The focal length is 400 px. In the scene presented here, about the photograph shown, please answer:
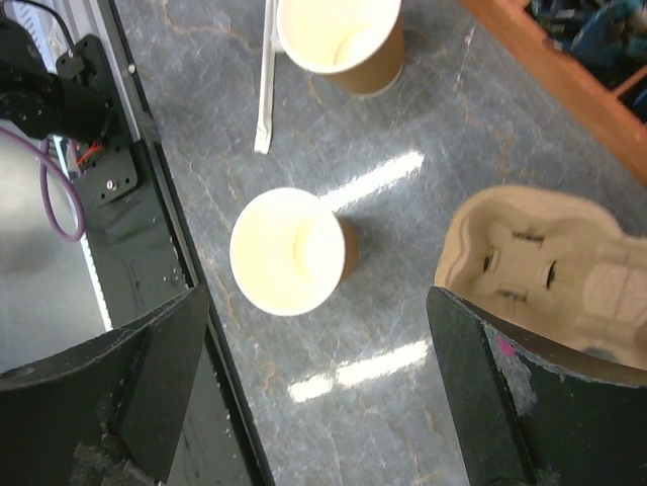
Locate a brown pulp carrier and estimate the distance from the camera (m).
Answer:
[535,263], 0.290 m

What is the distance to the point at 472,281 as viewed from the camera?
0.979 ft

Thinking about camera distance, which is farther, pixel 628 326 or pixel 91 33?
pixel 91 33

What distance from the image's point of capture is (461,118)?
324mm

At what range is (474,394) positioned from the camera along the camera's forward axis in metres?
0.107

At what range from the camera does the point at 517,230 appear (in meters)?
0.289

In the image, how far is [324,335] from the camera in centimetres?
36.5

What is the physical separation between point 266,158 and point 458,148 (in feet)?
0.585

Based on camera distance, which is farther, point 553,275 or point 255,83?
point 255,83

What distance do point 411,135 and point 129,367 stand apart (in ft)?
0.988

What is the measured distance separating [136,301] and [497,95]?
0.413m

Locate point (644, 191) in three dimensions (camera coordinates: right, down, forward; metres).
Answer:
(0.231, -0.037, 0.280)

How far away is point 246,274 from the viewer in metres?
0.295

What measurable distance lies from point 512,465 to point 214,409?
374 millimetres

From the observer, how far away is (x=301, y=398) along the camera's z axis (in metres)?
0.372

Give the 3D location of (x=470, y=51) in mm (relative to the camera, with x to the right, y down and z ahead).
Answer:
(122, -158, 322)

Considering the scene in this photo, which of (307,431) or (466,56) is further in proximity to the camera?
(307,431)

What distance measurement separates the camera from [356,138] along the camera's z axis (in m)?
0.355
